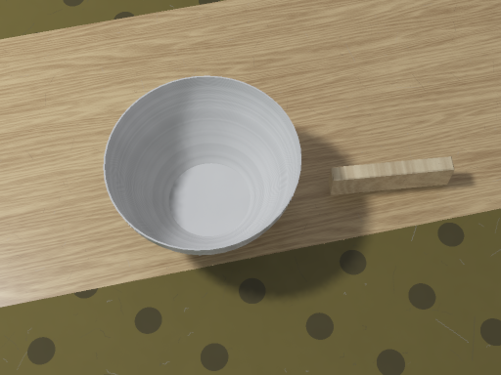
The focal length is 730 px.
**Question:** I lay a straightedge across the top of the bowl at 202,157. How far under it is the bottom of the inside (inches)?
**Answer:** About 2.6in

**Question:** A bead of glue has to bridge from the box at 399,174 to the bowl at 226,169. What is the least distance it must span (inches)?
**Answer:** About 1.5in

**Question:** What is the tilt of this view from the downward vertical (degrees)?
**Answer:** About 26°

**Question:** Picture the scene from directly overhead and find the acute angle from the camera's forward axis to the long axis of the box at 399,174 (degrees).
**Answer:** About 87°

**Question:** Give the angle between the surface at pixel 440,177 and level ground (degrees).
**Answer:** About 90°

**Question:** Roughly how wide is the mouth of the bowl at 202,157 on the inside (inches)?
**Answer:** About 5.2in

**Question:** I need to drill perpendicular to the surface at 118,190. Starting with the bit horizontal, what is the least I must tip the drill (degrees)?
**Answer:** About 21°

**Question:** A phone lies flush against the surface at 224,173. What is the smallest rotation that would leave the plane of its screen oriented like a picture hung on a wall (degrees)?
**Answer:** About 90°

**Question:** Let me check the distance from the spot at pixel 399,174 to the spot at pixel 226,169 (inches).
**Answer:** About 5.2in

